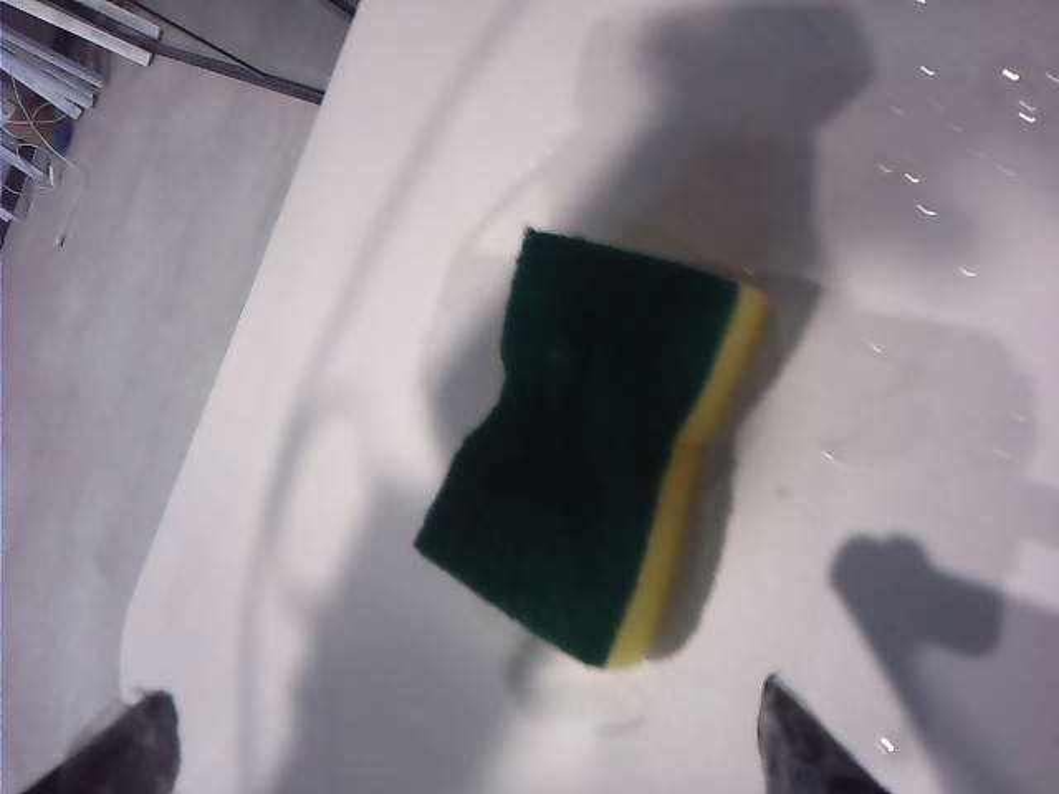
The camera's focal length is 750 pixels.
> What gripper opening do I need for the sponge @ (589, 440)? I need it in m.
0.063 m
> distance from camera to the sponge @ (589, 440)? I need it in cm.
20.1 cm
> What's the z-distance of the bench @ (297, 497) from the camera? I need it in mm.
316 mm
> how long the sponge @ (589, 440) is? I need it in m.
0.102 m
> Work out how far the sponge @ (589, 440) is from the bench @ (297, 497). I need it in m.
0.165 m
